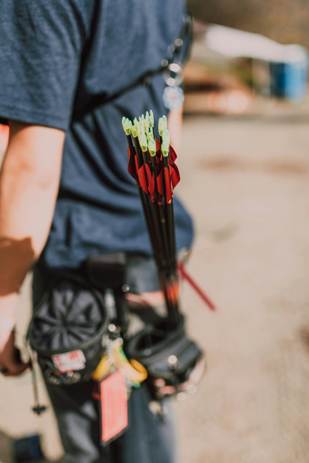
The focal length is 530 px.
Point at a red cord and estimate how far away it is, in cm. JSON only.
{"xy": [196, 287], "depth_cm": 122.2}
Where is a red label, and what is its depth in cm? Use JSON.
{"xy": [113, 405], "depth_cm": 114.3}
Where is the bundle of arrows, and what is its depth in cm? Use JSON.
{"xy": [157, 200], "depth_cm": 91.5}
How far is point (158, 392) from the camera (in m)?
1.180
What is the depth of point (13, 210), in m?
0.956
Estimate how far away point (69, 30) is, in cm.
90.3
